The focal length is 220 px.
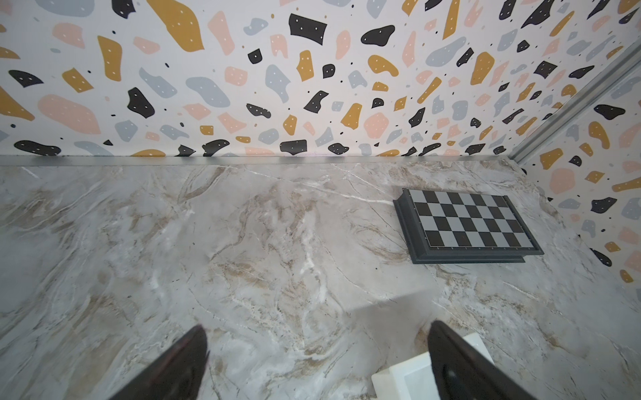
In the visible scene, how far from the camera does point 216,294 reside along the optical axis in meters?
0.289

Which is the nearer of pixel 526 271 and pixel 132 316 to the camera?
pixel 132 316

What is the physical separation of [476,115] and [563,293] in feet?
1.204

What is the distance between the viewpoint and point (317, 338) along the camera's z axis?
288mm

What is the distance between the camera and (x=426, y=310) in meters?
0.340

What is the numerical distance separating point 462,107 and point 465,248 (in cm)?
28.9

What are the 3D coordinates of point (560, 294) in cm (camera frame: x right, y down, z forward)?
(44.8, 15.1, 41.1)

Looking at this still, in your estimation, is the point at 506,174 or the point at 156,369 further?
the point at 506,174

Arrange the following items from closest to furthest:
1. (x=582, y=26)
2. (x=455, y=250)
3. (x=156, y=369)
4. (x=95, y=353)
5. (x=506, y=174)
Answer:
(x=156, y=369) → (x=95, y=353) → (x=455, y=250) → (x=582, y=26) → (x=506, y=174)

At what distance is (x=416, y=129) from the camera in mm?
497

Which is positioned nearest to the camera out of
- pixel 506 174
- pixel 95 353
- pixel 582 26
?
pixel 95 353

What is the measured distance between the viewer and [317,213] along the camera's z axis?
15.21 inches

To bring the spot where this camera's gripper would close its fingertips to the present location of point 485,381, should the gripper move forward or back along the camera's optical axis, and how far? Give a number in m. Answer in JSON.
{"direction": "back", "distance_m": 0.032}

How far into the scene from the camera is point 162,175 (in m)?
0.361

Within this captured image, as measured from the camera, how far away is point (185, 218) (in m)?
0.333

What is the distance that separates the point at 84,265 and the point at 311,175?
338 mm

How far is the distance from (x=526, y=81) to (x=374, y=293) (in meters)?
0.516

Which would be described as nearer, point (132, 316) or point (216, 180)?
point (132, 316)

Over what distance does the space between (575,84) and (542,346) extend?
53.1 centimetres

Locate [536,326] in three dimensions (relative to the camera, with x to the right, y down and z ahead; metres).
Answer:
(0.360, 0.184, 0.366)

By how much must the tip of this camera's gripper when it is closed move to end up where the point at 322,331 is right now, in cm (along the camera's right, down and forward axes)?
(0.7, 10.3, 19.8)

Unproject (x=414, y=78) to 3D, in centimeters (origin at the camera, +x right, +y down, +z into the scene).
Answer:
(17.1, -21.1, 39.5)

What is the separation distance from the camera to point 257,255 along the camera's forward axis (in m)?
0.327

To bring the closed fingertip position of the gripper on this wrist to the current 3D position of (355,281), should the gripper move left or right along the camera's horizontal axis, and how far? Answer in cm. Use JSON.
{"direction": "right", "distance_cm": 5.7}

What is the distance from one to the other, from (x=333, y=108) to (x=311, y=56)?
0.319ft

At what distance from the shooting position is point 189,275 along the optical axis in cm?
29.4

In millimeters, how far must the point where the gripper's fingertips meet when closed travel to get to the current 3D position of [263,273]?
235
